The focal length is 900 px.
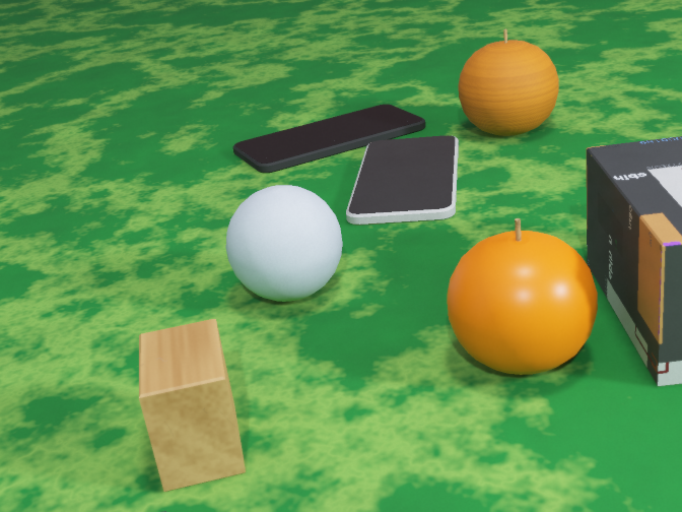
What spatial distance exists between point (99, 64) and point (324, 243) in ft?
2.563

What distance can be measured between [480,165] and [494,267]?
291mm

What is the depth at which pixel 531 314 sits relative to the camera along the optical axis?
384 millimetres

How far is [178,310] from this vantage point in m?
0.524

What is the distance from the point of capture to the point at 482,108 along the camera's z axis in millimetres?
692

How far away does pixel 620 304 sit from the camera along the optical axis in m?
0.445

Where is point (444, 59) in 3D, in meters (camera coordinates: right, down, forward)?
(0.112, -0.213, 0.973)

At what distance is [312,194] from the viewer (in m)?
0.500

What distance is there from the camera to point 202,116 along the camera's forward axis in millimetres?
887

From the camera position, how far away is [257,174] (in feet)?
2.351

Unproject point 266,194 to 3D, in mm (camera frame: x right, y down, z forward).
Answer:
(-41, -34, 492)

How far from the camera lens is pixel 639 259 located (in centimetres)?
40.2

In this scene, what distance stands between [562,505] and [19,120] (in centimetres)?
78.8

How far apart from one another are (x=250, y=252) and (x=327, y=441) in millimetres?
128

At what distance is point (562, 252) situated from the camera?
15.69 inches

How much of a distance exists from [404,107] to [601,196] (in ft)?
1.295

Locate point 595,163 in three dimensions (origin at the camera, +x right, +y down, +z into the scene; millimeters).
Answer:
(132, -48, 463)
